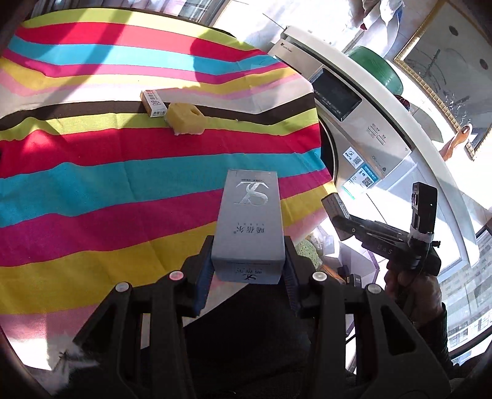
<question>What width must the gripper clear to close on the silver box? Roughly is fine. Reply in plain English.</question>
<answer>Side to side, the width of the silver box is about 4 centimeters.</answer>
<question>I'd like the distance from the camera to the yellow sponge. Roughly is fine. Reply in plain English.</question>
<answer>The z-distance from the camera to the yellow sponge is 25 centimeters.</answer>
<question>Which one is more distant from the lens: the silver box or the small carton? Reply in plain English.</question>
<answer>Between the silver box and the small carton, the object deeper in the scene is the small carton.</answer>
